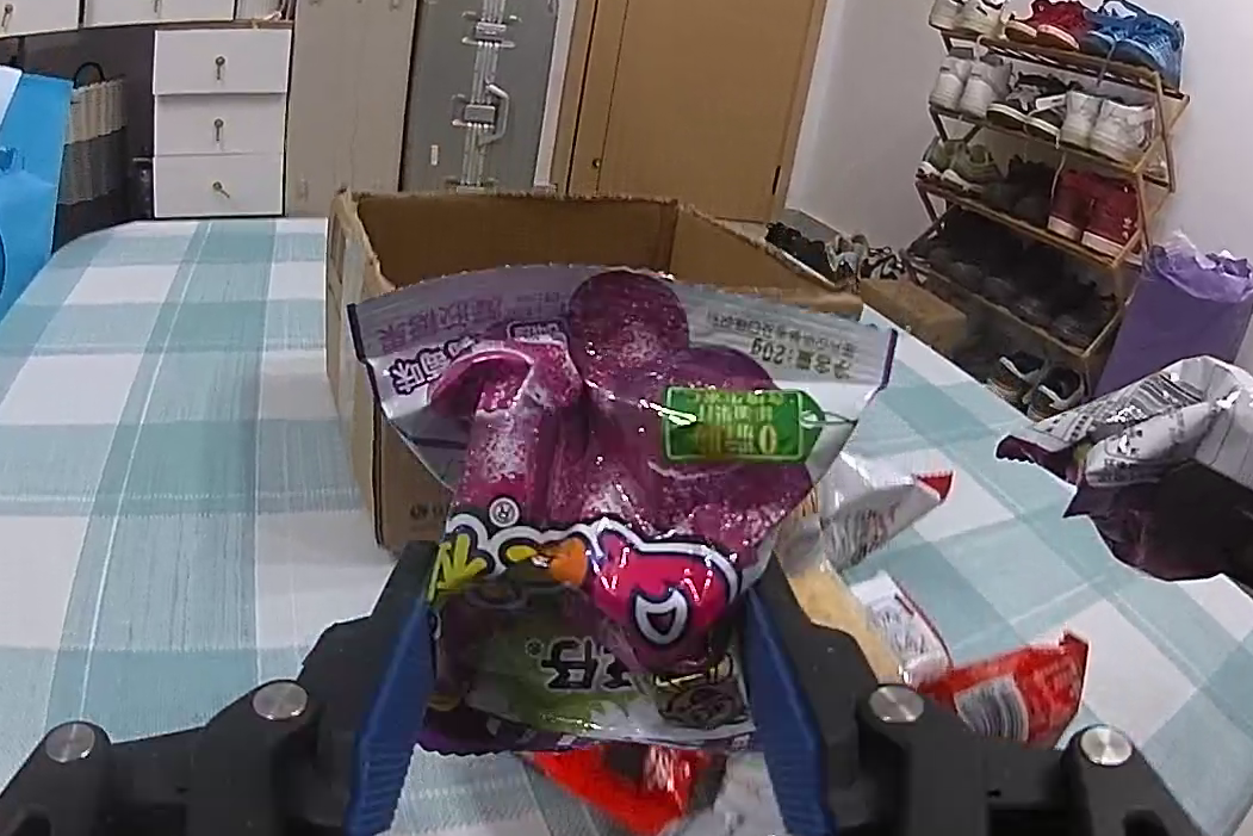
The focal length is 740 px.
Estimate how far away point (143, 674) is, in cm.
24.3
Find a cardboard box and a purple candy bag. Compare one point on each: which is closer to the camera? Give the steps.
Cardboard box: at (700, 246), depth ≈ 52.6 cm
Purple candy bag: at (626, 434), depth ≈ 12.2 cm
Depths: 12.2 < 52.6
Closer to the camera: purple candy bag
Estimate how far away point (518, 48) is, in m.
2.158
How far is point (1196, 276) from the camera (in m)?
1.488
